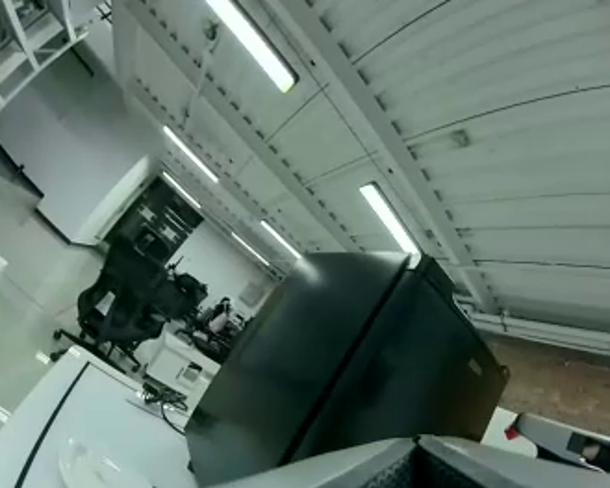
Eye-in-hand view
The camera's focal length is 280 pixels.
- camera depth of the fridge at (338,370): 308 mm.
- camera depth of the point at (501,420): 1600 mm.
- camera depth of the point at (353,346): 319 mm.
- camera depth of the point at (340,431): 273 mm.
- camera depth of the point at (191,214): 6583 mm.
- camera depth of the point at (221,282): 6100 mm.
